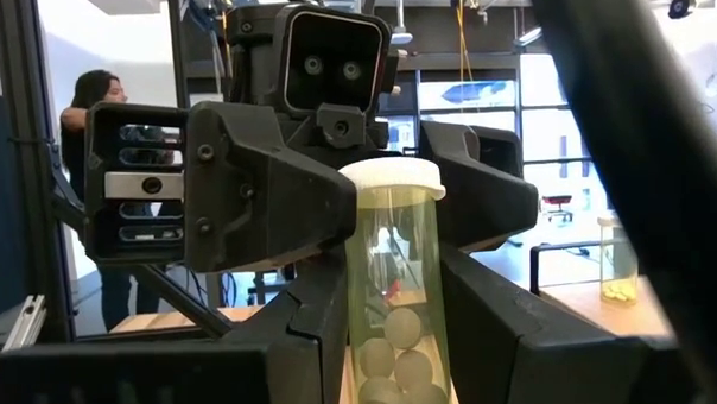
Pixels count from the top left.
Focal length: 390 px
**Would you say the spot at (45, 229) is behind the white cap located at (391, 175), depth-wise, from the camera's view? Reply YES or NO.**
YES.

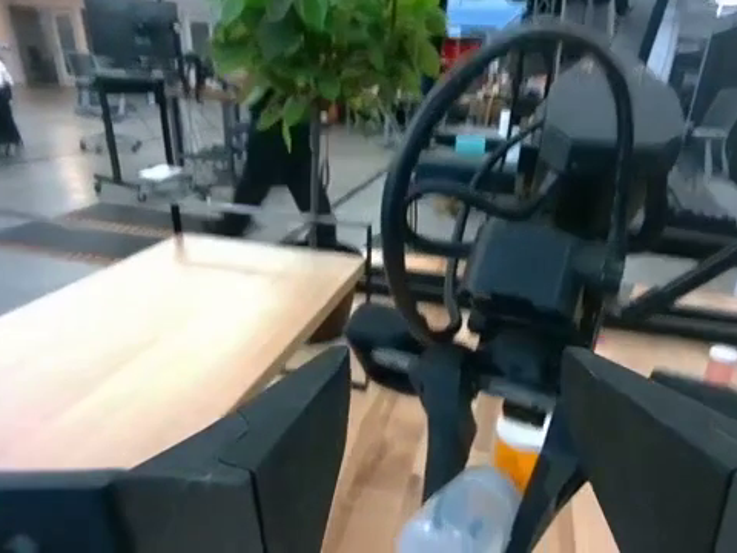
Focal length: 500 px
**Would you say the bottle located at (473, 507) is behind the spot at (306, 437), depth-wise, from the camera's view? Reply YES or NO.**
YES.

